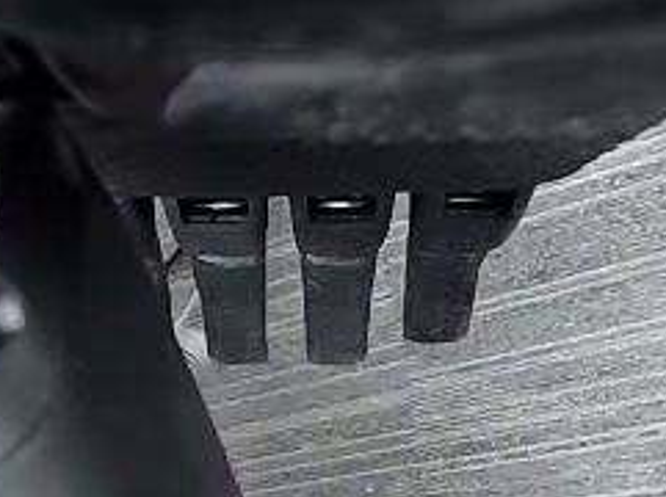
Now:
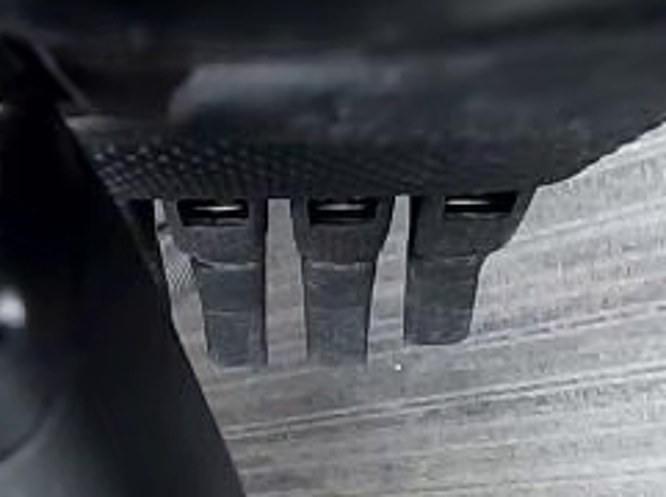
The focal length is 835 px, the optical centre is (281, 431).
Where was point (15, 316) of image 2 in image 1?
on the gripper
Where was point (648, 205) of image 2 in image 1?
[621, 329]
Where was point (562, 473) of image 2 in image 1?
out of view
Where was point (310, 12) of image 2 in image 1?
on the gripper
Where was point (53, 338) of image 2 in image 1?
on the gripper
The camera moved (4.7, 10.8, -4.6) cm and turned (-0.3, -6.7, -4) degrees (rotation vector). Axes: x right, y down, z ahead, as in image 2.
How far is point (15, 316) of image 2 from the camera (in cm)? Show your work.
Match in image 1: it moves with the camera, so can't triangulate
Estimated depth: about 5.1 cm
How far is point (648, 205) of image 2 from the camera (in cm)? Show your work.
Match in image 1: (621, 329)
Lens distortion: small
Corrected for the turn = (621, 329) rotated by (0.3, 6.7, 4) degrees = (748, 347)
Parallax in y = 347 - 205 = 142 px
Pixels from centre = 347 - 431 = -84 px
Depth = (focal length * move down - pixels from centre * move ahead) / parallax = (835 * 10.8 - (-84) * (-4.6)) / 142 = (9018 - 386.4) / 142 = 8631.6 / 142 = 60.8 cm
